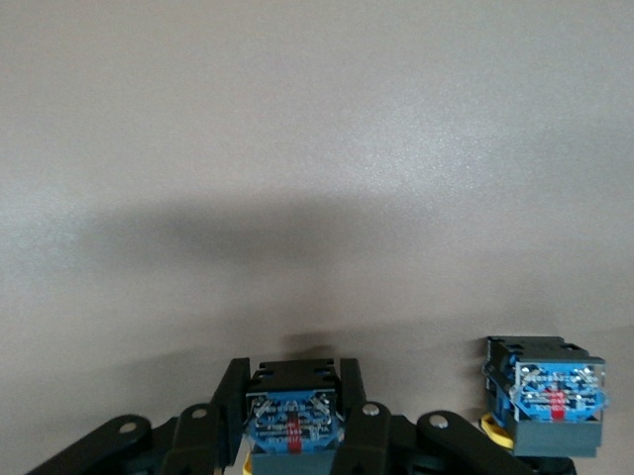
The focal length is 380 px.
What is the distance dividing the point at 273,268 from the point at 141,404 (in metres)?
0.091

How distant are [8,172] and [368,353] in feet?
0.584

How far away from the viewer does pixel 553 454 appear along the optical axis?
143 millimetres

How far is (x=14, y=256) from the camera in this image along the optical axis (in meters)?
0.172

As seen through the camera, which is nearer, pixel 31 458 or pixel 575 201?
pixel 575 201

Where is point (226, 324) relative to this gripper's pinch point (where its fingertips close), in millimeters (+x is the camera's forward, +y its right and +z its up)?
(8, -31, 22)

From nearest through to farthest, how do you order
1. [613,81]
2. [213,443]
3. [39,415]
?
1. [213,443]
2. [613,81]
3. [39,415]

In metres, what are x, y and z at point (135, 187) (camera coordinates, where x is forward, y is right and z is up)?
(0.167, -0.081, 0.023)

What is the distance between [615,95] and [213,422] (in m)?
0.194

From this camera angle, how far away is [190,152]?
16.4cm

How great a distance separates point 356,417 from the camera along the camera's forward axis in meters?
0.112

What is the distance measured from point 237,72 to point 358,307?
4.43 inches

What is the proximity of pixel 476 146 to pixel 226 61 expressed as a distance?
11.1 centimetres

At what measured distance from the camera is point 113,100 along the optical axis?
163 mm

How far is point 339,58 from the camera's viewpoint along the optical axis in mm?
158

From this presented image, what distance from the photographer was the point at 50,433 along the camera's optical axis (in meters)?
0.181

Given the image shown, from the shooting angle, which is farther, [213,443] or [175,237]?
[175,237]

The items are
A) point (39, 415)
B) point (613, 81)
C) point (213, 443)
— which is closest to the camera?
point (213, 443)

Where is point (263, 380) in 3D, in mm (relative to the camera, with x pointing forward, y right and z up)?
(147, -22, -54)

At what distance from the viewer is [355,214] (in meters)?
0.165

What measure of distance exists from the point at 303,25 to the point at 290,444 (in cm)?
16.4

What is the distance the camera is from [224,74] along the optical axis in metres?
0.160

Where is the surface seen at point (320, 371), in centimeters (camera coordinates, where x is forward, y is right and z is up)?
(15.3, 0.0, -5.3)

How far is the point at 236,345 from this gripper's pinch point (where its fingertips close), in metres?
0.030

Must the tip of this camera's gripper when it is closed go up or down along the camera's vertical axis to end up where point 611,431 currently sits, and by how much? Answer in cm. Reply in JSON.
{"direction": "down", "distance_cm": 2.7}

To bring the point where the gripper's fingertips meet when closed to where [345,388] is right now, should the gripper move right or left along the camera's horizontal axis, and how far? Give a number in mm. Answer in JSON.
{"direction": "right", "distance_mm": 20}

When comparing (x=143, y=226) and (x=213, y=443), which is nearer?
(x=213, y=443)
